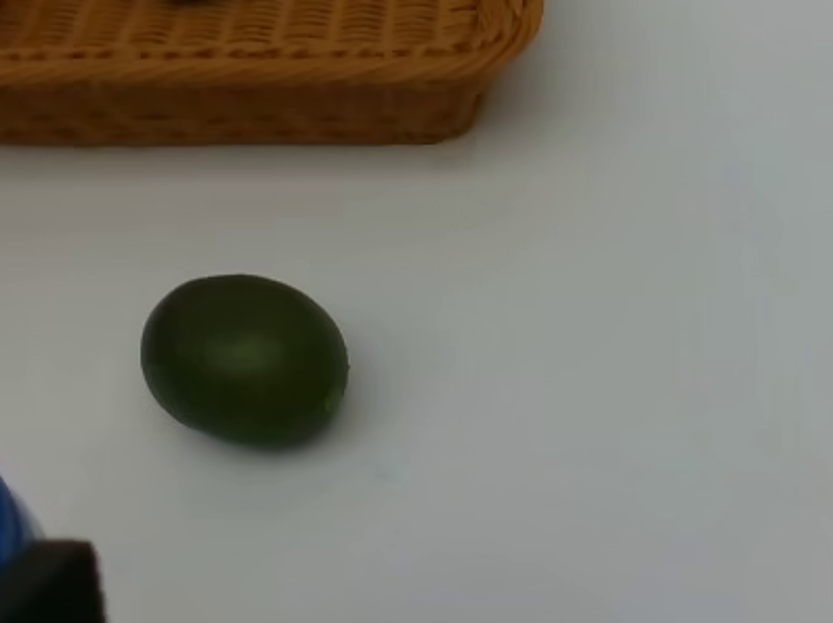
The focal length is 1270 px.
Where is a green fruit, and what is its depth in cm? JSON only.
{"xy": [242, 355], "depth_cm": 42.7}
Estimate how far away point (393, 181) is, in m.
0.55
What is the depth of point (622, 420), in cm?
46.6
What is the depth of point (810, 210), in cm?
53.8
